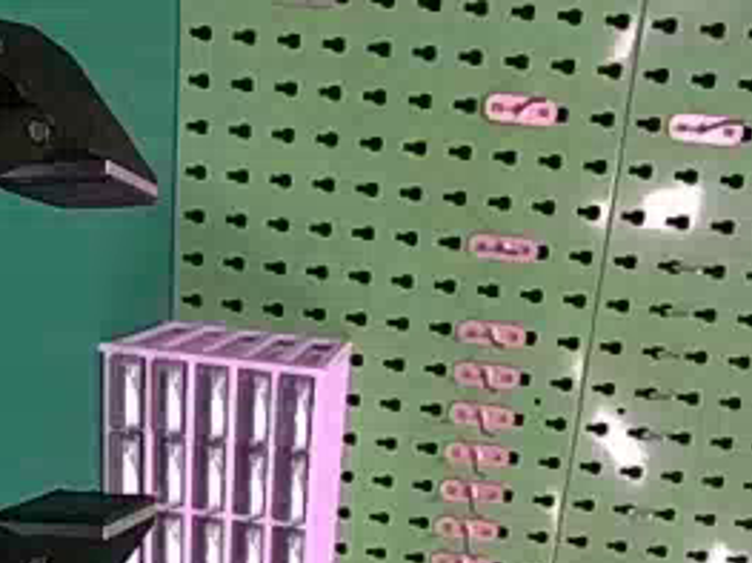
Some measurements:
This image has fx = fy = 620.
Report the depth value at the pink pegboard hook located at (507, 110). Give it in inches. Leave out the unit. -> 26.2
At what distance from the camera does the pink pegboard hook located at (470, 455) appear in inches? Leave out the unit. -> 29.7
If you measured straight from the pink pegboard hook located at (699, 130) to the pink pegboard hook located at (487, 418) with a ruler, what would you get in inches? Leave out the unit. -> 15.6
